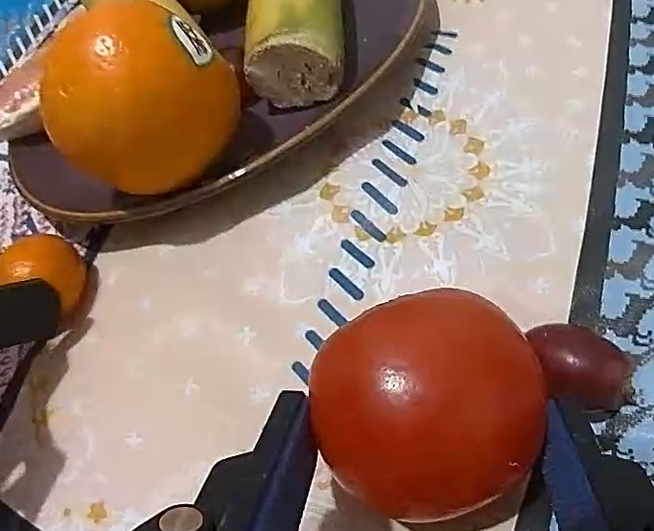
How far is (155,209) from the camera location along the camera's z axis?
182 mm

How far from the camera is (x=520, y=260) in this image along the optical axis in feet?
0.509

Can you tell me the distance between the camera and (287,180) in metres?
0.194

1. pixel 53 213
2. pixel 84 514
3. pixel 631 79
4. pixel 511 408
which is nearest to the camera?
pixel 511 408

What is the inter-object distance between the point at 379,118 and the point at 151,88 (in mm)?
80

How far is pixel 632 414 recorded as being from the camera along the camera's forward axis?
0.404 feet

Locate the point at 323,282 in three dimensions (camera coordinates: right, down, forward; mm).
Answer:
(-1, 5, 171)

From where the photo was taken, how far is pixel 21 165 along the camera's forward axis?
0.225m

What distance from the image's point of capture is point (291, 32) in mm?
184

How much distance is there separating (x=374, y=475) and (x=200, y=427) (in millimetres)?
67

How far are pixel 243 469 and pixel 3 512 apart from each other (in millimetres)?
119

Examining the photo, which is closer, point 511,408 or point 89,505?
point 511,408

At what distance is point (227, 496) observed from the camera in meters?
0.086

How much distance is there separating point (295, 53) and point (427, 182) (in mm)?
60

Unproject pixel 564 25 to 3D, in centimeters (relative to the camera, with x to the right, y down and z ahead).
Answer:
(8.6, -9.0, 19.5)

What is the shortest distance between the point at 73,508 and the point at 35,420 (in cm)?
3.6

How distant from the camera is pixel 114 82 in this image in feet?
0.498

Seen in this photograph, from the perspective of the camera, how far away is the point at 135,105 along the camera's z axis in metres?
0.154

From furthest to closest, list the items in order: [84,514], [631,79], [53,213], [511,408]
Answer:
1. [53,213]
2. [631,79]
3. [84,514]
4. [511,408]

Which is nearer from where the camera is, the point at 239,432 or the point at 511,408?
the point at 511,408

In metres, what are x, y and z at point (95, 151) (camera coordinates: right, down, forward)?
(-0.068, -0.032, 0.162)

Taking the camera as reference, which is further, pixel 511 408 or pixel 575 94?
pixel 575 94

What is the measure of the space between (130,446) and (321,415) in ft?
0.247
